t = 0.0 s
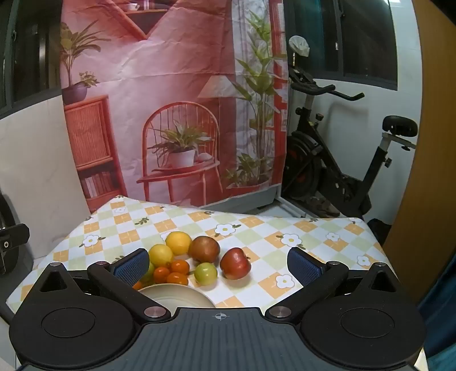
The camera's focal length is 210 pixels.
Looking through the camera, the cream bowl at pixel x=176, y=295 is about 37.6 centimeters away.
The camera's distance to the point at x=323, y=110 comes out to 137.8 centimeters.
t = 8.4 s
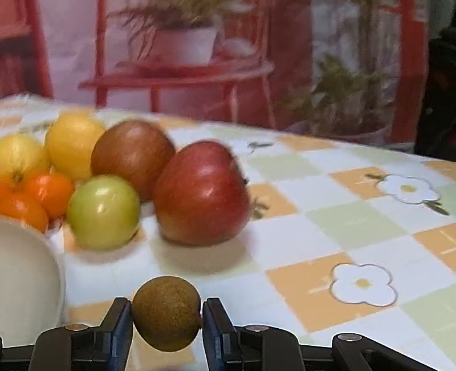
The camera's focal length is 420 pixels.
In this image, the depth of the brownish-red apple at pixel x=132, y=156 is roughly 29.4 centimeters.
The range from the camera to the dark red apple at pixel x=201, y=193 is 23.5 centimeters.
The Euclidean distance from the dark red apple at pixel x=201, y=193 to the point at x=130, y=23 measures 77.2 centimeters.
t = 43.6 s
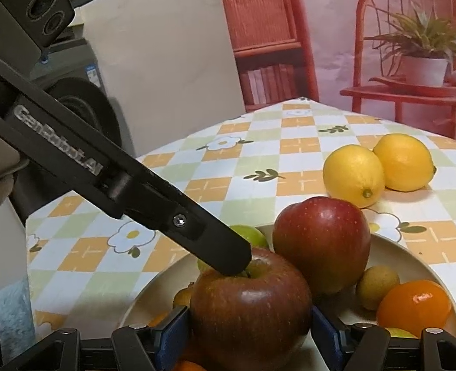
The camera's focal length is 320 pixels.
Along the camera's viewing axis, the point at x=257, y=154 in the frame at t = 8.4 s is 41.1 centimeters out.
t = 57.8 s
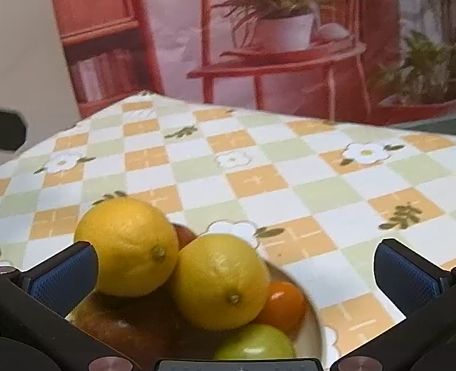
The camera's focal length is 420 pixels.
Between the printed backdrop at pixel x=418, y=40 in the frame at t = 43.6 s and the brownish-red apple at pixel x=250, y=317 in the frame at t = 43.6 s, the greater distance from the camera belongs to the printed backdrop.
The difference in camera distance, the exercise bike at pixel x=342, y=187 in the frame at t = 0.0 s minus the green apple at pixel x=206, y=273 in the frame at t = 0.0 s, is 64.0 centimeters.
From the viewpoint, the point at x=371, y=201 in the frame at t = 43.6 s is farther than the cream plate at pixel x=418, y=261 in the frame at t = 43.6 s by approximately 8.8 centimeters.
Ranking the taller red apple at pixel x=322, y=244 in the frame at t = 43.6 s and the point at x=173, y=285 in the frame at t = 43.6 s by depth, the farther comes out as the point at x=173, y=285 in the frame at t = 43.6 s.
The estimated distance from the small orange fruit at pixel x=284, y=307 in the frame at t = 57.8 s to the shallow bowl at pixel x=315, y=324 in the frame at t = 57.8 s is 2.2 centimeters.
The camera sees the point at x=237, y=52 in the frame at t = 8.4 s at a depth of 98.9 centimeters.
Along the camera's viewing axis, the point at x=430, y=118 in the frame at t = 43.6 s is 80.2 centimeters out.
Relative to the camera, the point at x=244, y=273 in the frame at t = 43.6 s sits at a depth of 13.0 centimeters.
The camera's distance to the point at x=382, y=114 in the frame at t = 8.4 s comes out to 118.1 centimeters.
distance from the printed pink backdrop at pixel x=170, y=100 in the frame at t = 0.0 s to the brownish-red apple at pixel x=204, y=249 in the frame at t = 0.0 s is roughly 75.9 centimeters
